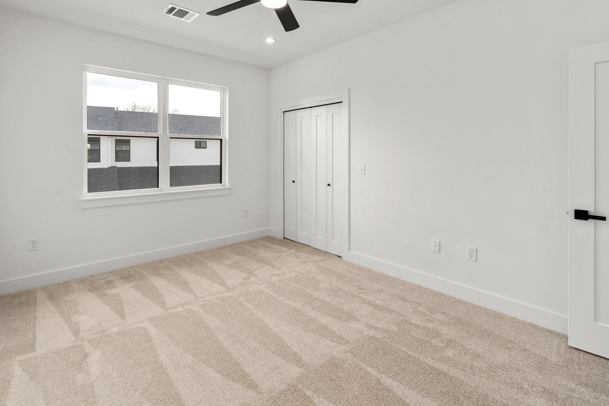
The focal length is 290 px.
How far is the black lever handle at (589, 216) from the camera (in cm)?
187.4
